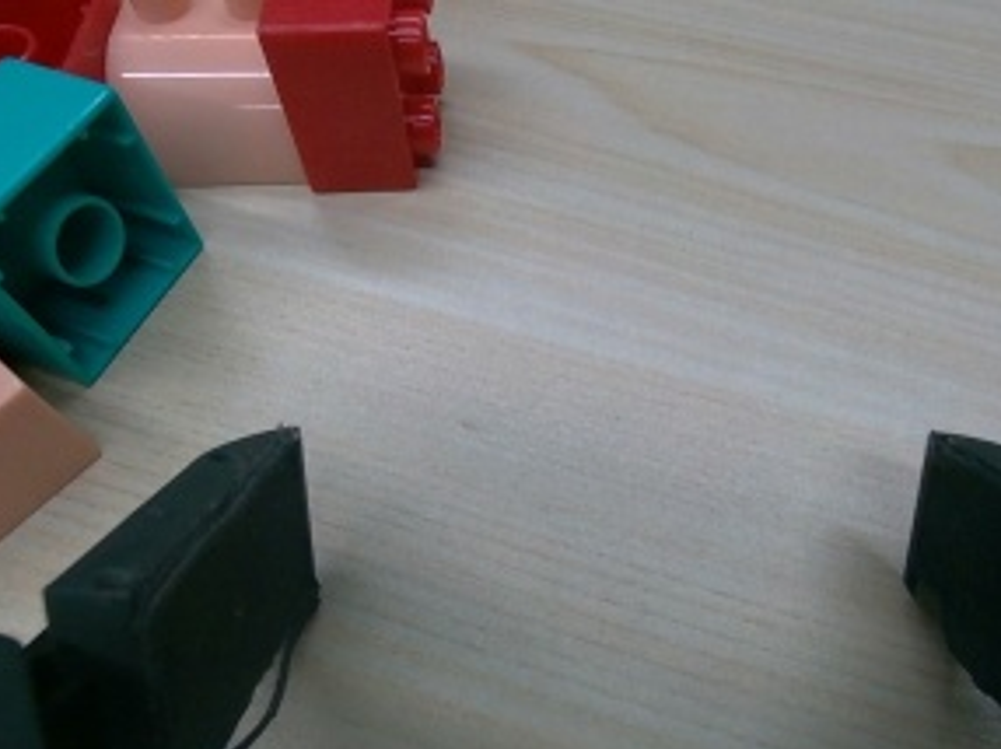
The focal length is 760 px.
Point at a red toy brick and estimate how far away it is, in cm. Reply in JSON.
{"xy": [351, 50], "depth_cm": 11.3}
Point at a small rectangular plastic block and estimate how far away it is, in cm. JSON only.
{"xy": [19, 208], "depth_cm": 10.0}
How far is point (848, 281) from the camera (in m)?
0.128
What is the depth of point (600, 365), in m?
0.120
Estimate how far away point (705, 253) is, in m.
0.131
